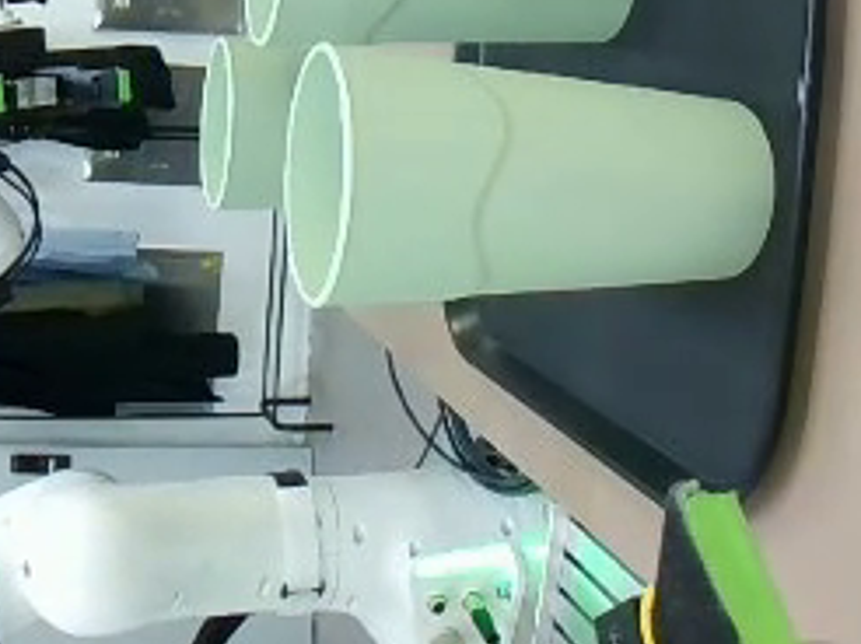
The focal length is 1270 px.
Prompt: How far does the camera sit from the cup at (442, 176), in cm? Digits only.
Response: 39

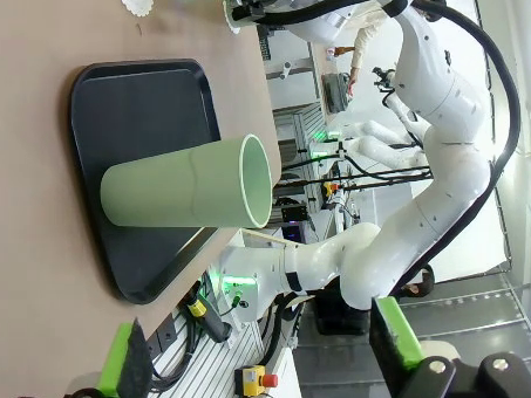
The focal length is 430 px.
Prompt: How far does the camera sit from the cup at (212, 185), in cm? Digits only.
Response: 35

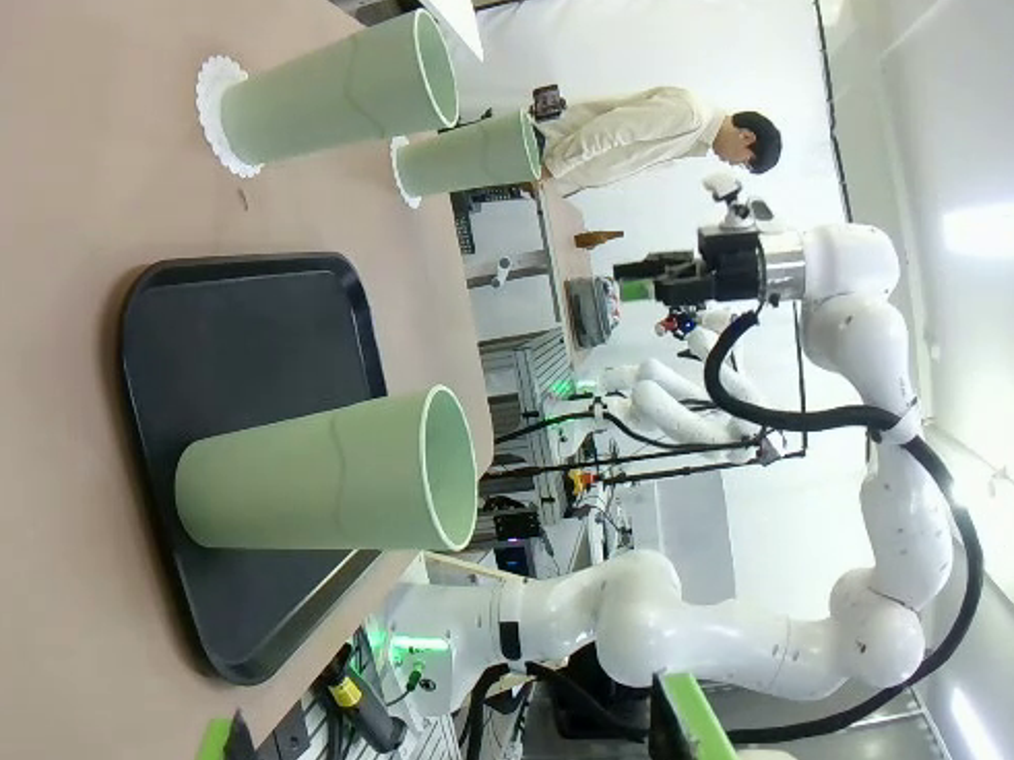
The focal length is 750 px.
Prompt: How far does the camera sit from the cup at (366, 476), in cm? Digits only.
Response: 35

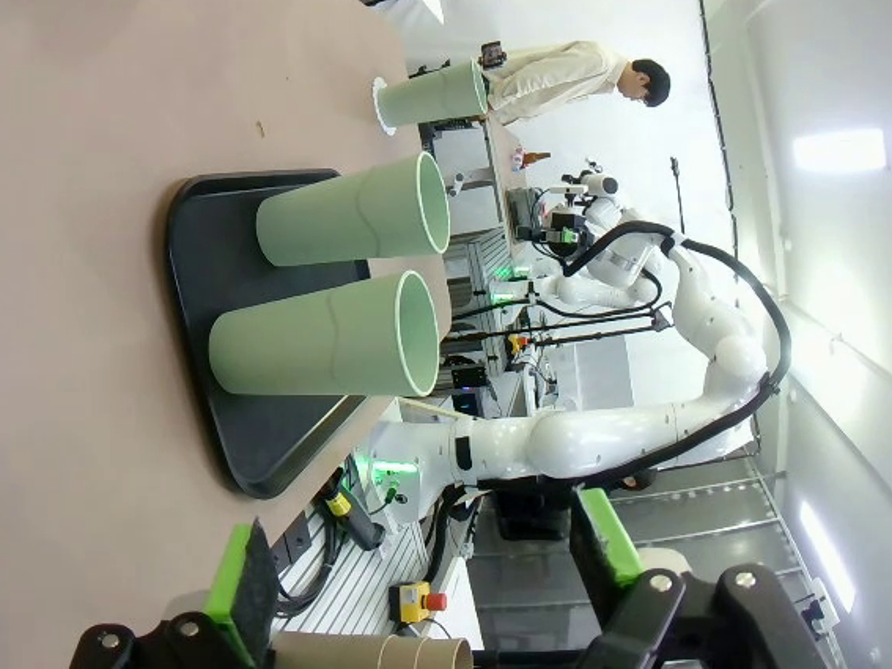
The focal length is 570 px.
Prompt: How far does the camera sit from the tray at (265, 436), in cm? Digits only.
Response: 46

